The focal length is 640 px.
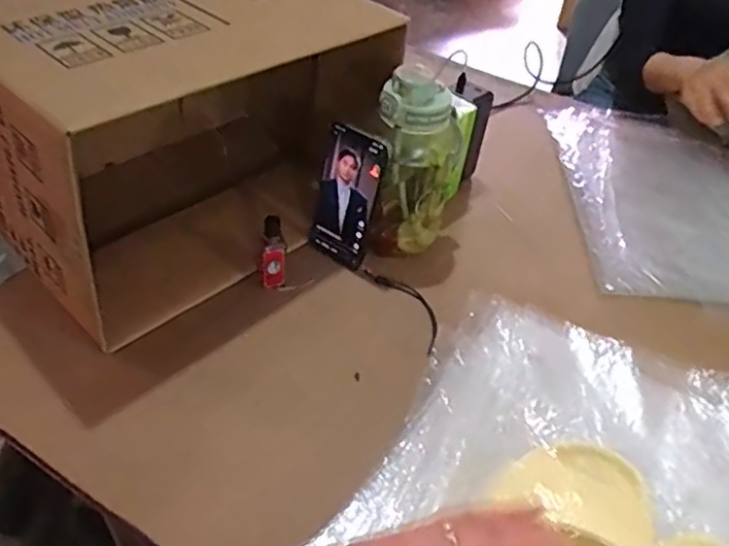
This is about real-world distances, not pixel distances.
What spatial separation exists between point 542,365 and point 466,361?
72mm

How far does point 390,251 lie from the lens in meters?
0.752

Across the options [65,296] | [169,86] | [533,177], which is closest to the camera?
[65,296]

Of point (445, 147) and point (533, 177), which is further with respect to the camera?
point (533, 177)

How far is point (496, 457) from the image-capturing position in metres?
0.529

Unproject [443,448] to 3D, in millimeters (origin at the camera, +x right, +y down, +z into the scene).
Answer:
(65, 144, 534)

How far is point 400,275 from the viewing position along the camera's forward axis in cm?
75.6

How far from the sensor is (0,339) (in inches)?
24.45

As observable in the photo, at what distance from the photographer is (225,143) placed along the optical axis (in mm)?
925

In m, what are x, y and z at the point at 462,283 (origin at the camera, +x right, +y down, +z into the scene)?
(0.113, 0.012, 0.754)

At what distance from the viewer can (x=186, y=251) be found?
0.699 metres

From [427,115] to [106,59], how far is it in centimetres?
30.7

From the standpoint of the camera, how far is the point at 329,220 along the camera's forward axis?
2.426ft

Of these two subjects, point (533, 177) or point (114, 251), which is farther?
point (533, 177)

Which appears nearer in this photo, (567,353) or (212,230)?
(567,353)

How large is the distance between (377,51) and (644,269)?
0.405m

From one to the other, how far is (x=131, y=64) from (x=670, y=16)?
1.013 meters

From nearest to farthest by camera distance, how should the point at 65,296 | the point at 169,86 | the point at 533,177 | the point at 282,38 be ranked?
the point at 65,296, the point at 169,86, the point at 282,38, the point at 533,177

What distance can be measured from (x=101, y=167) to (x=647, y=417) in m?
0.682

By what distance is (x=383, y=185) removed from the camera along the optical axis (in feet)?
2.317

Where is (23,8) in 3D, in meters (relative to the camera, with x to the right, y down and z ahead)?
(-0.337, -0.262, 0.619)

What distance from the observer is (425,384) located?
620 millimetres

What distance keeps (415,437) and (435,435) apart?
1.7cm
